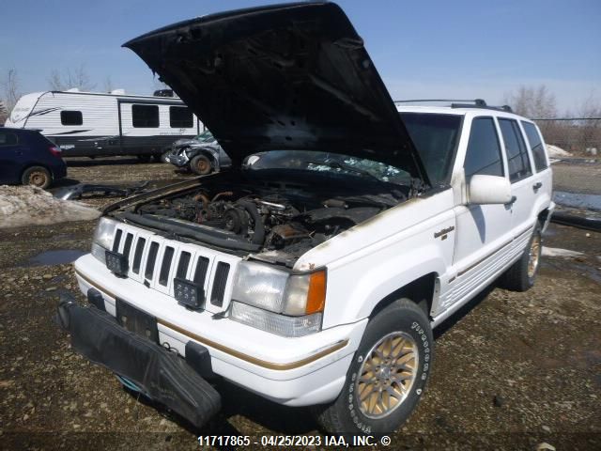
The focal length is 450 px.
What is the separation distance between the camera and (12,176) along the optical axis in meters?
10.9

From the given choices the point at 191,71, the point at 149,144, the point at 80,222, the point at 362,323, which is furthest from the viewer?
the point at 149,144

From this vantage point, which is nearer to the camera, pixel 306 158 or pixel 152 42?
pixel 152 42

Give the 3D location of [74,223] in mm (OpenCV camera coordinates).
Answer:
(-3799, -39, 7492)

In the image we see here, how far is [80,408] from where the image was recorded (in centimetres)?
277

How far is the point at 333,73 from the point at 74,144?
661 inches

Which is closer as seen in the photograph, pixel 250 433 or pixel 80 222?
pixel 250 433

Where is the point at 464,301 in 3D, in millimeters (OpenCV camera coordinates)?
(1229, 567, 3340)

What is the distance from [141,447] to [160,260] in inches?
40.3

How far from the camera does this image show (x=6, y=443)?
2.46 metres

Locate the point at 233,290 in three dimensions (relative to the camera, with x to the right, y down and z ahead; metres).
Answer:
(-0.33, 0.32, 2.17)

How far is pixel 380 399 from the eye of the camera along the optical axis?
255cm

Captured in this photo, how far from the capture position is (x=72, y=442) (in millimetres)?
2480

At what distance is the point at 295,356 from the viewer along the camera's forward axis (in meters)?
1.93

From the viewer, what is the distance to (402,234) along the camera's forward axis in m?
2.49

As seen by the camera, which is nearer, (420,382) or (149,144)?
(420,382)

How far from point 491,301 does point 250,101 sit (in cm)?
315

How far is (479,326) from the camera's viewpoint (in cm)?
399

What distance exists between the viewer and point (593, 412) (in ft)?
9.32

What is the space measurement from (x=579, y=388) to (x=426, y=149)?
1986 millimetres

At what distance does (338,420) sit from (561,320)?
117 inches

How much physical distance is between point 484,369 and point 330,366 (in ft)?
5.83

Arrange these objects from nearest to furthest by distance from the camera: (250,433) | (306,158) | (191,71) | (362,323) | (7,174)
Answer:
(362,323)
(250,433)
(191,71)
(306,158)
(7,174)
